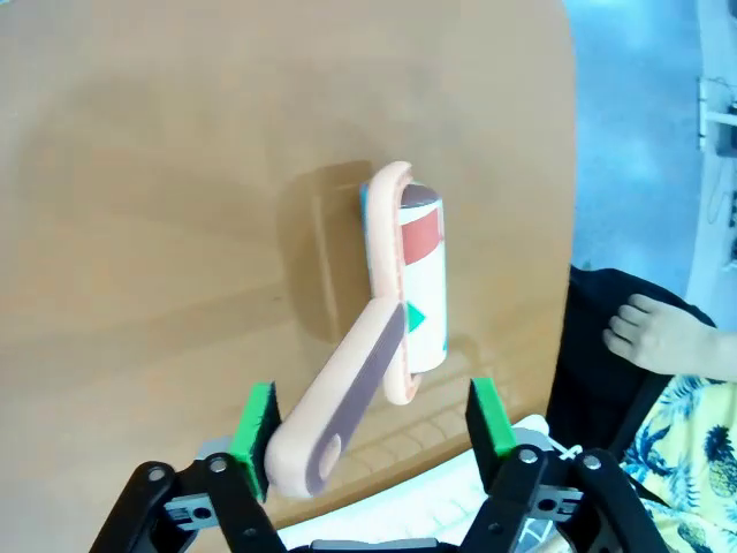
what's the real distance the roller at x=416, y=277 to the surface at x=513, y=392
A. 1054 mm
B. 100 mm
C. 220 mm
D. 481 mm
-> C.
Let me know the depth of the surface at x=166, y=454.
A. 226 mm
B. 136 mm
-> A.
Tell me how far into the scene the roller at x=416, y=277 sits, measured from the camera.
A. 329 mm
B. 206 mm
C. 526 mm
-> B.
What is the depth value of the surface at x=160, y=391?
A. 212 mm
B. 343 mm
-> A.
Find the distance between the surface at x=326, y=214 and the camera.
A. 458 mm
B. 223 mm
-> B.
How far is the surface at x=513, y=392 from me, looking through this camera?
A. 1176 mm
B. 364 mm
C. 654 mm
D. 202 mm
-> B.
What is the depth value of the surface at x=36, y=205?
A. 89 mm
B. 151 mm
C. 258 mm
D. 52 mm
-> B.
